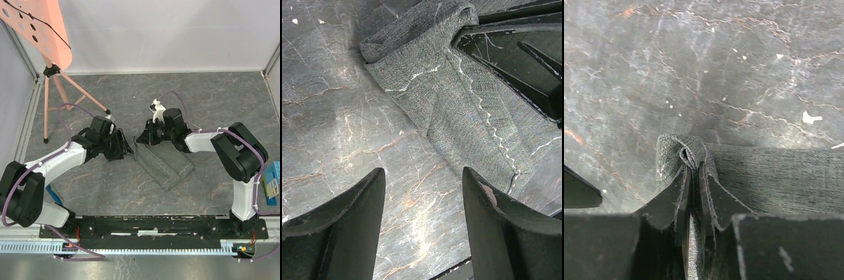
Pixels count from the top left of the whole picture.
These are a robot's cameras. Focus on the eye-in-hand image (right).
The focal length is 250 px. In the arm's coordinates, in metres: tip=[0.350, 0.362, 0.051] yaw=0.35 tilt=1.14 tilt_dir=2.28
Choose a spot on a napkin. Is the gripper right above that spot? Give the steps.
Napkin: pixel (831, 181)
Where the gripper would land: (723, 169)
Error right in the image ≈ 0.067 m
Error up in the image ≈ -0.008 m
Image right, in the arm's axes = (cos(yaw), sin(yaw)) = (cos(0.35), sin(0.35)) = (0.939, 0.343)
Image up, in the arm's axes = (-sin(yaw), cos(yaw)) = (-0.343, 0.939)
Move = error right × image right + error up × image up = 0.067 × (0.939, 0.343) + (-0.008) × (-0.343, 0.939) = (0.066, 0.015) m
Goal = tip + move = (0.350, 0.362) + (0.066, 0.015) = (0.416, 0.377) m
Length of the move = √(0.066² + 0.015²) = 0.068 m
Lined up (within 0.02 m)? 0.068 ≥ 0.02, so no
